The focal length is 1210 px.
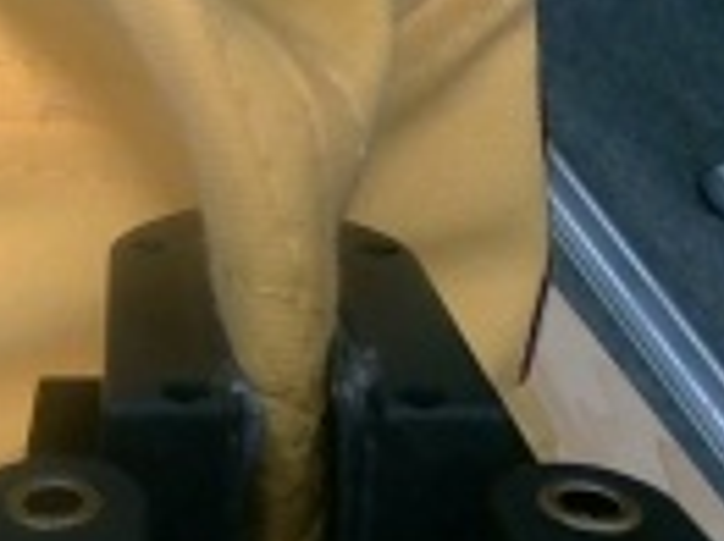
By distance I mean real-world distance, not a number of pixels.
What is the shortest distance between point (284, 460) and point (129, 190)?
0.05 meters

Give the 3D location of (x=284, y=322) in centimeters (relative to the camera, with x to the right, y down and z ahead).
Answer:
(-0.6, 0.4, 9.0)

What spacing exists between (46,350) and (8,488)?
6.0 cm

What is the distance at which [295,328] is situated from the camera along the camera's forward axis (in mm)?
90

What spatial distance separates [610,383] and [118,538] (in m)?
0.48

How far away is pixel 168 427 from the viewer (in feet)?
0.25

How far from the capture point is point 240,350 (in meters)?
0.09

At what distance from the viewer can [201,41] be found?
0.09m

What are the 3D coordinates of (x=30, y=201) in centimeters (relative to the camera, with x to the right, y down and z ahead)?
(-3.6, -0.8, 12.8)

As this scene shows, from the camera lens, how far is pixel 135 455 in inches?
3.04

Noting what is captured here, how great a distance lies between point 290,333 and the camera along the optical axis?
9.0 centimetres

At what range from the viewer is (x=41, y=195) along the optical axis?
128 mm

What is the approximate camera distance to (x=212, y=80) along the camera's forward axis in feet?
0.29

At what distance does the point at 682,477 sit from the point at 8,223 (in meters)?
0.43

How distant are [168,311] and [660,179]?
1.48 m

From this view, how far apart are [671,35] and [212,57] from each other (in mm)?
1651

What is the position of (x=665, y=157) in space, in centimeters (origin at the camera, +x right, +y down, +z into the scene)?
(35.4, -13.7, 154.0)

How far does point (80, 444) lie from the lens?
8.5 centimetres
